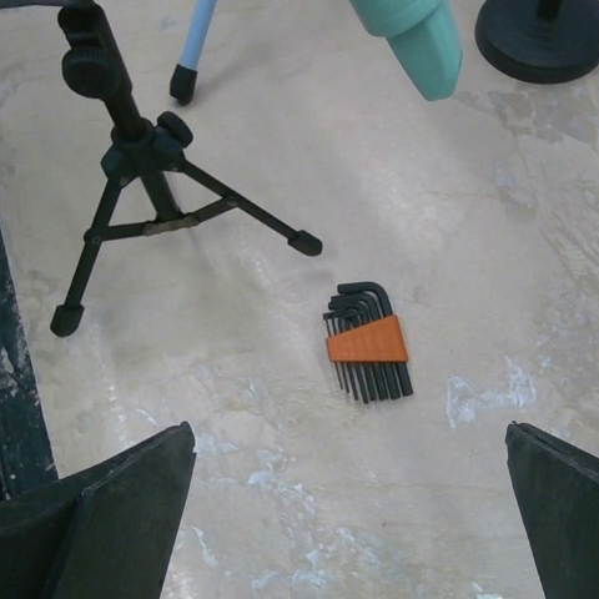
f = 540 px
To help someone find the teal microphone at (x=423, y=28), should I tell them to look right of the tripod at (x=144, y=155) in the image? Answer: yes
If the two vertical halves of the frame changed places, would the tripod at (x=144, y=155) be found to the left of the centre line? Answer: no
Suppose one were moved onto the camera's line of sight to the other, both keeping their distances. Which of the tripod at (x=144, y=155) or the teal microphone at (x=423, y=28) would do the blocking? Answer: the teal microphone
